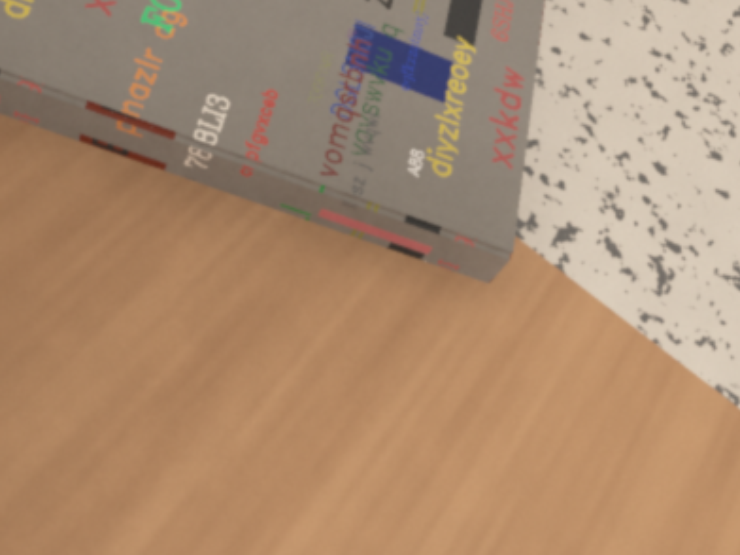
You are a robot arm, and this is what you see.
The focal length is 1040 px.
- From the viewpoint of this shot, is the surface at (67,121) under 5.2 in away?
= no
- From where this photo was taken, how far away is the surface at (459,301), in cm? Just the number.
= 18.4
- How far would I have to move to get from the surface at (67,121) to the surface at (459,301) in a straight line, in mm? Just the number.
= 71
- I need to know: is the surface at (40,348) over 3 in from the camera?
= yes
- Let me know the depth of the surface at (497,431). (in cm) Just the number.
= 17.4
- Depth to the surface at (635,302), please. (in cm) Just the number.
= 19.7
